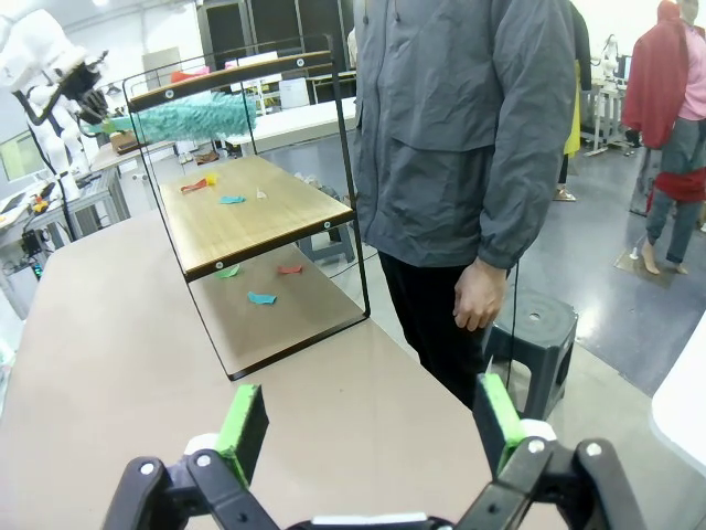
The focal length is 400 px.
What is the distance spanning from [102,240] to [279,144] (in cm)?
101.6

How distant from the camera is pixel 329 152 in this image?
4.292m

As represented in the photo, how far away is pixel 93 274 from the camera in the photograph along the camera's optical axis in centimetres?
77.3

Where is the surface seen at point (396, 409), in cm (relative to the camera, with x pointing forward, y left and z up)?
(41.2, -4.8, -14.3)

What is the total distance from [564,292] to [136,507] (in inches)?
75.66

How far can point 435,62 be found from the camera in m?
0.498

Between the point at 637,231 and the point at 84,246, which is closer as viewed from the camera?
the point at 84,246

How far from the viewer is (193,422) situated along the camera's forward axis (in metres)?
0.420

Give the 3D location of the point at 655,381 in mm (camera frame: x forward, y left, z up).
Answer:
(1156, -1153, -397)

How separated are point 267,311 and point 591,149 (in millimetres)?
4104

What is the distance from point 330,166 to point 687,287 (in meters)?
3.364

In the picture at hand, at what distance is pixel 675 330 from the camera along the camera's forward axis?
1327mm

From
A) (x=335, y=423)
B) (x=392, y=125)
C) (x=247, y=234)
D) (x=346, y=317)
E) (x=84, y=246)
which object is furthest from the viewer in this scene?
(x=84, y=246)

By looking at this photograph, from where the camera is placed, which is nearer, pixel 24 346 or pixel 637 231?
pixel 24 346

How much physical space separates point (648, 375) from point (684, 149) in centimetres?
106.6

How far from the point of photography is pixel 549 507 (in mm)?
284

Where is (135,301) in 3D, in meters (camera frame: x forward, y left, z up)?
(0.655, 0.399, -0.046)

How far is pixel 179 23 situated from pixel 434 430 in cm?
661.1

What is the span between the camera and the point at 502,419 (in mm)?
108

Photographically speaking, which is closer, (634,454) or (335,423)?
(335,423)

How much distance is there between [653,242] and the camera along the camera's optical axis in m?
1.641

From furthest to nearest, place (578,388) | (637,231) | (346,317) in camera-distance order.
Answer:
(637,231), (578,388), (346,317)

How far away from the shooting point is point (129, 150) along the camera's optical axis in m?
2.004
